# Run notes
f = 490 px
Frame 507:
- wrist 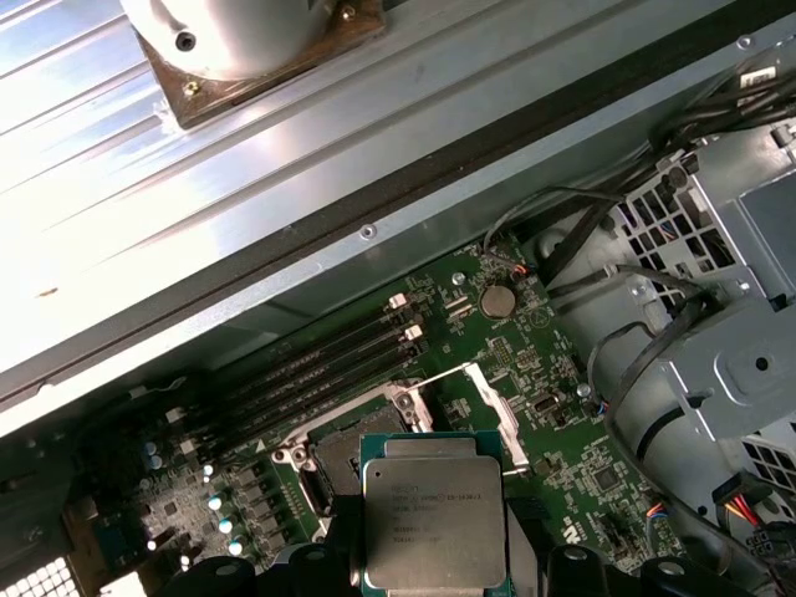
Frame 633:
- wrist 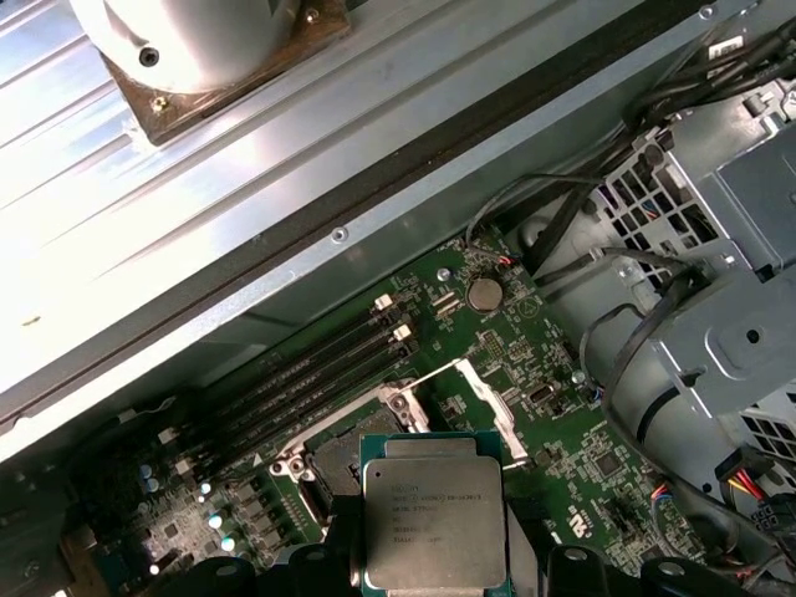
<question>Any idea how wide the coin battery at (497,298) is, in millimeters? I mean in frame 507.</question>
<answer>21</answer>
